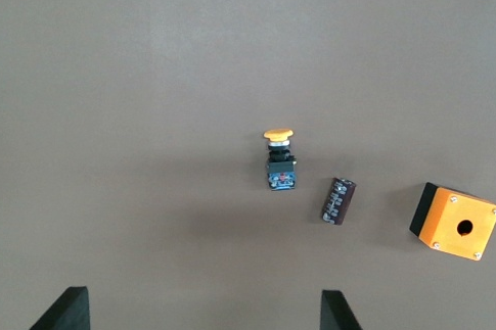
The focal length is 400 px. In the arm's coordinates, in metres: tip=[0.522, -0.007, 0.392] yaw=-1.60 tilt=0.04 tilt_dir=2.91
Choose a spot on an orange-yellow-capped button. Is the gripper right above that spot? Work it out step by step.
Orange-yellow-capped button: pixel (280, 159)
Going straight down, the gripper lands at: (226, 156)
Offset right in the image ≈ 0.073 m
Offset up in the image ≈ -0.002 m
Image right, in the arm's axes = (cos(yaw), sin(yaw)) = (cos(-1.60), sin(-1.60)) = (-0.029, -1.000)
Image up, in the arm's axes = (-sin(yaw), cos(yaw)) = (1.000, -0.029)
Move = offset right · image right + offset up · image up = 0.073 · (-0.029, -1.000) + (-0.002) · (1.000, -0.029) = (-0.004, -0.073) m
New position = tip + move = (0.522, -0.007) + (-0.004, -0.073) = (0.518, -0.080) m
Distance to move = √((-0.004)² + (-0.073)²) = 0.073 m
Lined up (within 0.02 m)? 0.073 ≥ 0.02, so no
